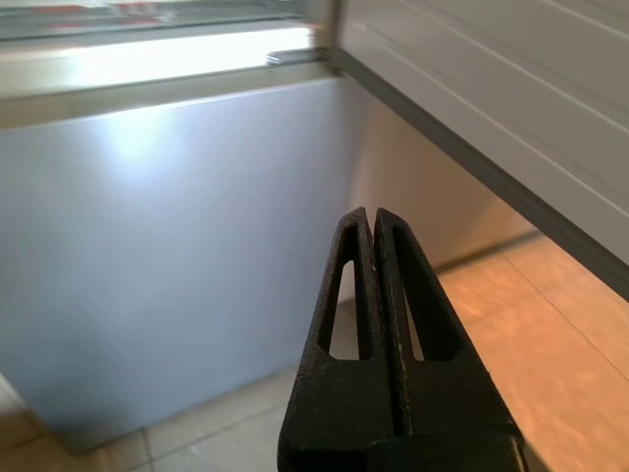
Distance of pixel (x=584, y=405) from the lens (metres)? The camera is 1.14 m from pixel (x=584, y=405).
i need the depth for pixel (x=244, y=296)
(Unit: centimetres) 89 cm or so.
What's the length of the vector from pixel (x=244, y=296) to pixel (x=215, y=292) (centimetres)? Somewhere around 7 cm.
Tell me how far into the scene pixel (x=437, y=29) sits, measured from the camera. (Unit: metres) Close to 0.42 m.
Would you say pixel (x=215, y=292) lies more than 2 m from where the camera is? no
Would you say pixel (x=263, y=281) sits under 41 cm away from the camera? no
